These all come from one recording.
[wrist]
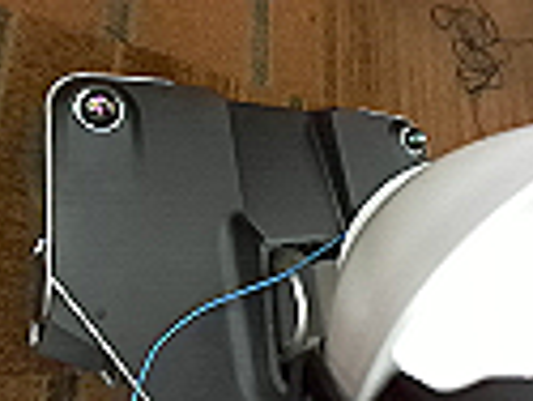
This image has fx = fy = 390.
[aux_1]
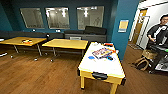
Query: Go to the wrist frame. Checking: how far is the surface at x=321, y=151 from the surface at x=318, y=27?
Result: 0.586m
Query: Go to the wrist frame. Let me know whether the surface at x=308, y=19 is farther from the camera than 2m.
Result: No
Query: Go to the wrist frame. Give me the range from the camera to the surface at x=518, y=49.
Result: 1.661m
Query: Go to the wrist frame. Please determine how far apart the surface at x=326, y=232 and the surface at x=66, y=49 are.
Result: 0.585m
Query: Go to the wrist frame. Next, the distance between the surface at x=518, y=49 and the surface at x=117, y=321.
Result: 1.938m
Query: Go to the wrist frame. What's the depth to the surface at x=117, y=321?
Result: 0.404m
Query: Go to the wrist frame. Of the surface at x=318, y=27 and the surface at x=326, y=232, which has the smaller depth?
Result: The surface at x=326, y=232
